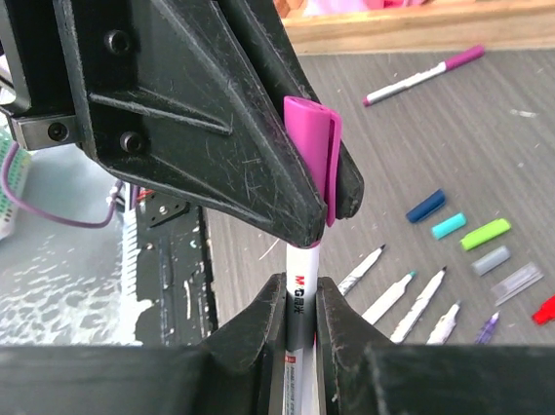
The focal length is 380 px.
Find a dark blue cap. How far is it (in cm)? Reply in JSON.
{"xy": [425, 205], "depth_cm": 36.8}
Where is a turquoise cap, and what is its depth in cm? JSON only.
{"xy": [449, 225], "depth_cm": 35.2}
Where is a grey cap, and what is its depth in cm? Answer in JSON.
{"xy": [491, 260], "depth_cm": 32.4}
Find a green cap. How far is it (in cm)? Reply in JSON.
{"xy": [485, 234], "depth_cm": 33.4}
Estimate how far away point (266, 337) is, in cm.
8.6
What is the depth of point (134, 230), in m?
0.540
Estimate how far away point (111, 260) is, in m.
0.534
